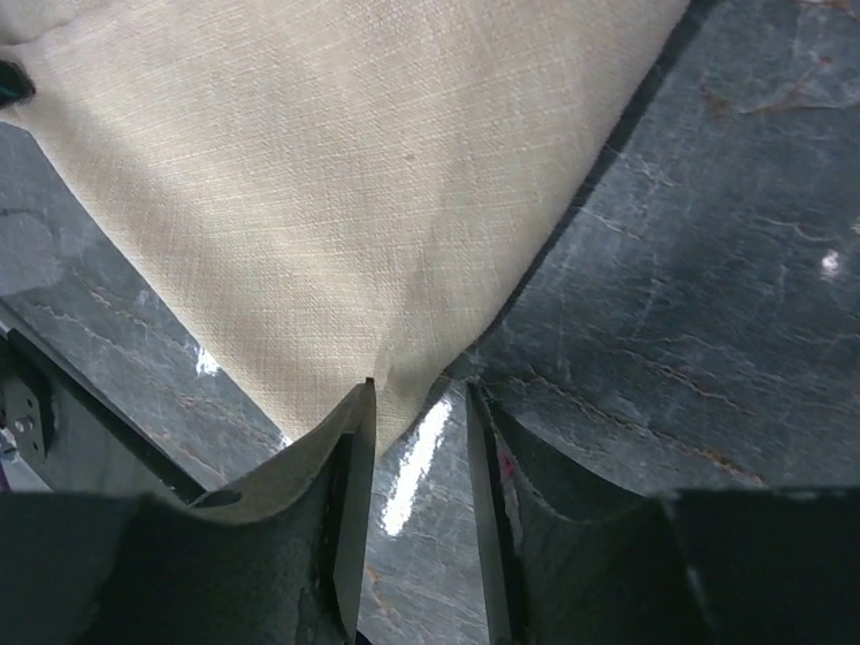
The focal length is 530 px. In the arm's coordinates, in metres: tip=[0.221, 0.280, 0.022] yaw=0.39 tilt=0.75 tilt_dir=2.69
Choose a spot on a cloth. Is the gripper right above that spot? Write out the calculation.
Cloth: pixel (332, 178)
Where the gripper would land: (431, 389)
Error right in the image ≈ -0.026 m
Error up in the image ≈ 0.059 m
Image right, in the arm's axes = (cos(yaw), sin(yaw)) = (cos(0.39), sin(0.39)) = (0.925, 0.380)
Image up, in the arm's axes = (-sin(yaw), cos(yaw)) = (-0.380, 0.925)
Move = error right × image right + error up × image up = -0.026 × (0.925, 0.380) + 0.059 × (-0.380, 0.925) = (-0.046, 0.045) m
Target = tip + move = (0.221, 0.280) + (-0.046, 0.045) = (0.175, 0.325) m
Length of the move = √((-0.046)² + 0.045²) = 0.064 m
Lined up (within 0.02 m)? 0.064 ≥ 0.02, so no
